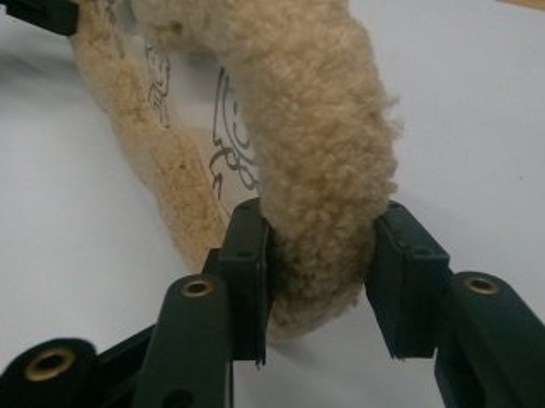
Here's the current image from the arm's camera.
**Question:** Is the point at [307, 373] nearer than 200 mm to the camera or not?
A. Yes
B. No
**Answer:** A.

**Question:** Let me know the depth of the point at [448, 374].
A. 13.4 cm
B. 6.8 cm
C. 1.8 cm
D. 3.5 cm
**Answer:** B.

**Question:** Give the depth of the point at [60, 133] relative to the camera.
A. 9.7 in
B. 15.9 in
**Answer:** A.

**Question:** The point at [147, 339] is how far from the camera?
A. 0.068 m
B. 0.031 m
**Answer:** A.

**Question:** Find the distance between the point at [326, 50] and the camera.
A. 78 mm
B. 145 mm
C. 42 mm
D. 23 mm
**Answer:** A.

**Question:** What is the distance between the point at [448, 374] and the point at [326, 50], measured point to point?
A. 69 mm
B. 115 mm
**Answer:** A.

